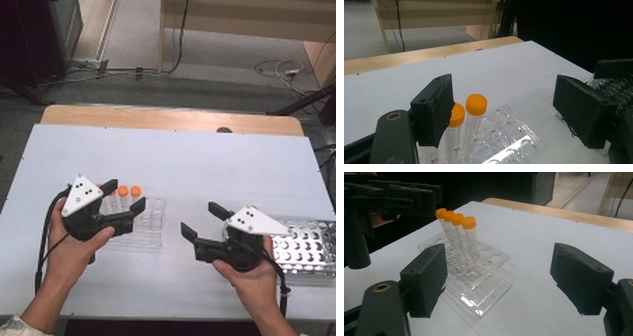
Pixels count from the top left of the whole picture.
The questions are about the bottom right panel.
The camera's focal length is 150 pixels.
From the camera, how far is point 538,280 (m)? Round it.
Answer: 0.27 m.
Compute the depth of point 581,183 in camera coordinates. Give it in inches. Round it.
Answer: 103 in.
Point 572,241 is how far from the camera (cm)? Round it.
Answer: 34 cm.
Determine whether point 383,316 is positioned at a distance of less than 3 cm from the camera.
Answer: Nope.
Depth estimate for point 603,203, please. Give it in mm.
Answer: 1332 mm.
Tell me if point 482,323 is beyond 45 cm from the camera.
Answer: Nope.
